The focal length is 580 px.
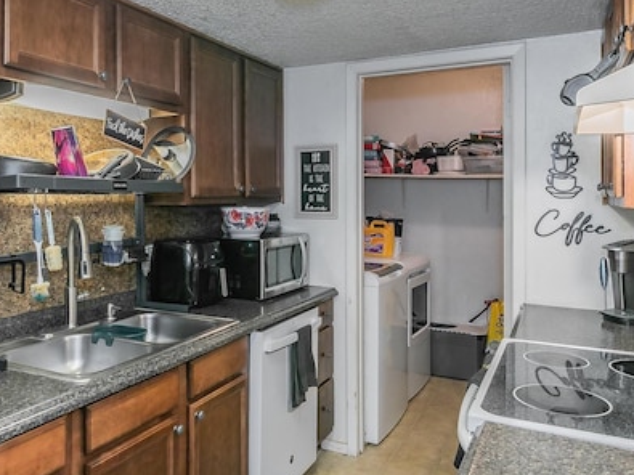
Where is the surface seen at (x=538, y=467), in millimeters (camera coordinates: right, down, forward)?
(407, 428, 1100)

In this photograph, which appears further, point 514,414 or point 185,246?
point 185,246

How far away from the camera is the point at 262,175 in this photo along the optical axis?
309 cm

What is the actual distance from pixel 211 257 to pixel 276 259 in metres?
0.42

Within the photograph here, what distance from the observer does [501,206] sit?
458cm

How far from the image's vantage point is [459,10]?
239 centimetres

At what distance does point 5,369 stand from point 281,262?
153 centimetres

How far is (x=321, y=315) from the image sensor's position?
3.03m

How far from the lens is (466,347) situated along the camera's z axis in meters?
4.48

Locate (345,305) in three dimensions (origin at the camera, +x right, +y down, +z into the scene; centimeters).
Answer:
(15, 37, 318)

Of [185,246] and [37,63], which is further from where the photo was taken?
[185,246]

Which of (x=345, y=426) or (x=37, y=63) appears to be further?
(x=345, y=426)

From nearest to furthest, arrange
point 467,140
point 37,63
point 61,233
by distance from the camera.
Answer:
point 37,63
point 61,233
point 467,140

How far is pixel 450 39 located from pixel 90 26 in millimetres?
1586

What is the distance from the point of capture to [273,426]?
2.44 m

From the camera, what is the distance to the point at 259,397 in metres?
2.34

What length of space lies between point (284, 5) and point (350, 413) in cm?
208

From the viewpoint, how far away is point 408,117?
15.8 ft

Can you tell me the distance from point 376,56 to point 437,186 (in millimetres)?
1883

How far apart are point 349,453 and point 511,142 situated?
5.92 ft

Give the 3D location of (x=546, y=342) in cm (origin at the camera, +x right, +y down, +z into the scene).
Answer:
(79, 37, 209)

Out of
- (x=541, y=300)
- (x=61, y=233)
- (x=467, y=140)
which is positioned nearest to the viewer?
(x=61, y=233)

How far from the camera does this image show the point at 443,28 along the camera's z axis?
2606 millimetres
